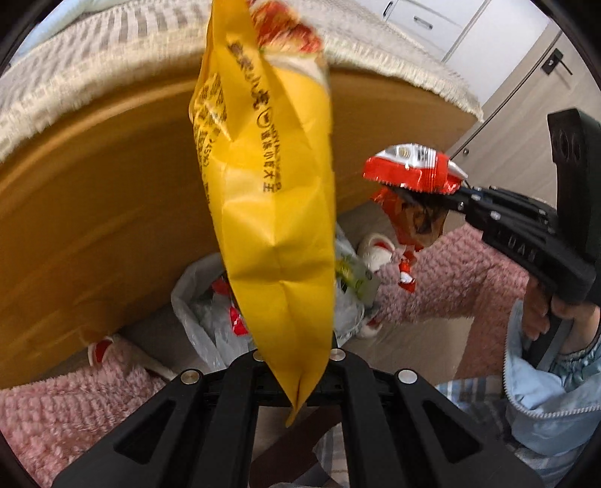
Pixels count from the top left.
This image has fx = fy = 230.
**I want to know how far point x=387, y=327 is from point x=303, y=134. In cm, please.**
59.9 cm

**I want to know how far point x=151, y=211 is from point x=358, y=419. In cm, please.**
18.8 cm

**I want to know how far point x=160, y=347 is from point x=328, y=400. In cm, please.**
40.1 cm

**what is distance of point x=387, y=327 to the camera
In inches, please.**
21.6 in

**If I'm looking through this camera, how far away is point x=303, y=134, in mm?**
44 mm

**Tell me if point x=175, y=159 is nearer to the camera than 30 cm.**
yes

